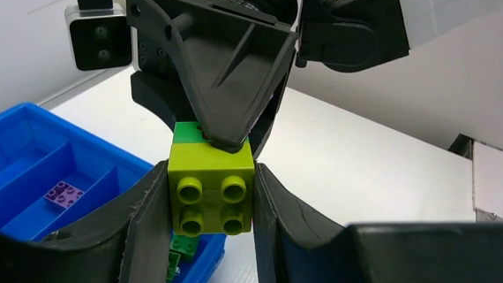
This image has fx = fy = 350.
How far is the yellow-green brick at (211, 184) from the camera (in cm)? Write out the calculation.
Physical span ≈ 3.4 cm
Opposite edges: (210, 144), (213, 233)
Span in pixels = √((213 − 210)² + (233 − 144)²) = 89 px
Depth = focal length × physical span / span in pixels = 350 × 3.4 / 89 = 13.4 cm
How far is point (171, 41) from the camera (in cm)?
18.4
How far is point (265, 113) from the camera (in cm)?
21.8
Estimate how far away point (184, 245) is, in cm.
41.2
